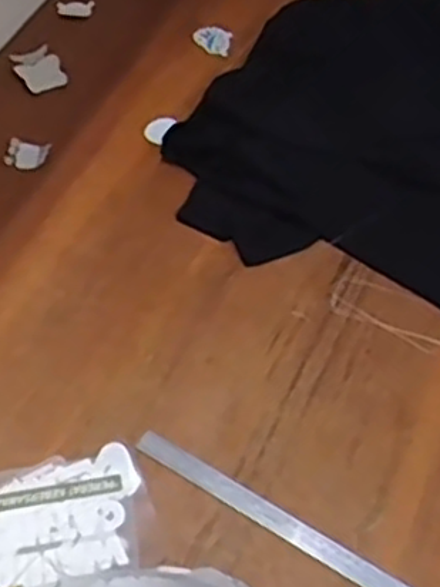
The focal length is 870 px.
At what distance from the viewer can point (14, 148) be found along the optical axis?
122.4 cm

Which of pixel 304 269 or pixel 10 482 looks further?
pixel 304 269

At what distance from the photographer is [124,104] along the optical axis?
1.28 m

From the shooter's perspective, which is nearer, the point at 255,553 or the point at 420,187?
the point at 255,553

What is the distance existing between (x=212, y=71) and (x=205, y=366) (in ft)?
1.80

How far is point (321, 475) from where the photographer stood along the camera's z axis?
925 millimetres

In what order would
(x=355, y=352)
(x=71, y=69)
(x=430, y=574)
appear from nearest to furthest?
(x=430, y=574), (x=355, y=352), (x=71, y=69)

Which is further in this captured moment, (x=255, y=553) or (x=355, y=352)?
(x=355, y=352)

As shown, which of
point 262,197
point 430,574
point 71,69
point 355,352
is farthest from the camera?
point 71,69

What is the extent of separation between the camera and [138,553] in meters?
0.88

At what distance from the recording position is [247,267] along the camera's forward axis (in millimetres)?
1114

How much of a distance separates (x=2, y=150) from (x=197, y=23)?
40.6cm

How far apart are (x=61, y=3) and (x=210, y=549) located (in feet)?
3.21

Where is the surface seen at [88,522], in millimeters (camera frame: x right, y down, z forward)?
(-133, 232, 890)

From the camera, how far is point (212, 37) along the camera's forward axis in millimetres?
1407

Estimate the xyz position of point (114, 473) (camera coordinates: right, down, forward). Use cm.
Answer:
(-11.0, 18.9, 91.7)

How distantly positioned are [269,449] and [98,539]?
0.660 ft

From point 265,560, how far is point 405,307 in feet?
1.20

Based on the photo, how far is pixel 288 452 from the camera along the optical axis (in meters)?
0.94

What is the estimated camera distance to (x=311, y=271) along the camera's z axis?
109.1 cm

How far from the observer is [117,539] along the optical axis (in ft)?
2.88

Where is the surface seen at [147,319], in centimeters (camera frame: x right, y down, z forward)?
(-8.8, 3.2, 105.6)

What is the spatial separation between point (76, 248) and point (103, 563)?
42.1 cm
